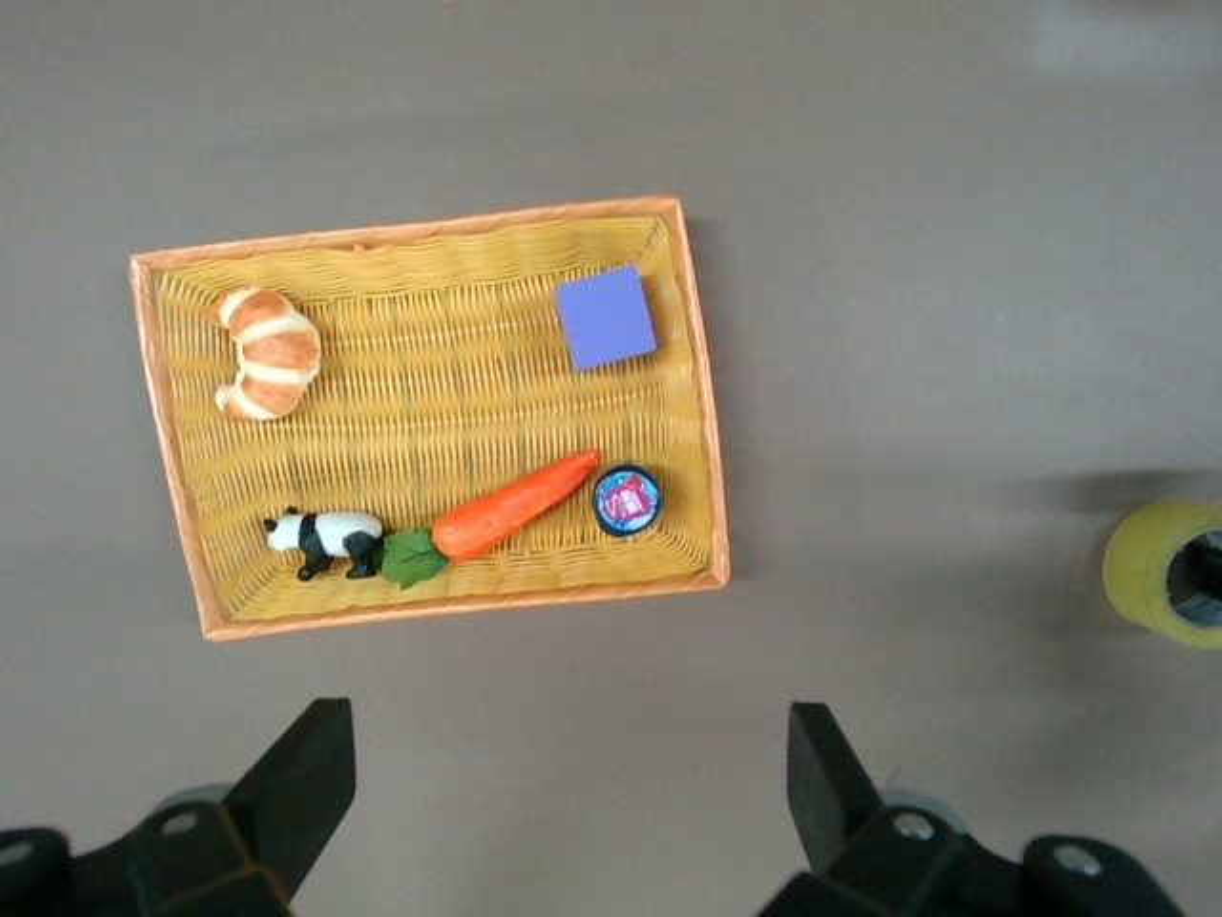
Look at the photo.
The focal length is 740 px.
- Estimate the yellow tray at pixel (440,421)'s real width, not how big it looks in the image. (in cm) Tell me briefly.
- 27.6 cm or so.
- How far into the scene is the tape at pixel (1169,570), counting from the camera (cm)? Tell me briefly.
- The tape at pixel (1169,570) sits about 60.6 cm away.
- Please tell me the depth of the yellow tray at pixel (440,421) as seen from the camera. (in cm) Tell me briefly.
- Roughly 58.6 cm from the viewpoint.
- Could you tell me how long the yellow tray at pixel (440,421) is in the real world (cm)? Tell me briefly.
- I make the yellow tray at pixel (440,421) about 39.8 cm.
- The yellow tray at pixel (440,421) from the tape at pixel (1169,570), distance (cm)? Tell me briefly.
- I get 60.9 cm.
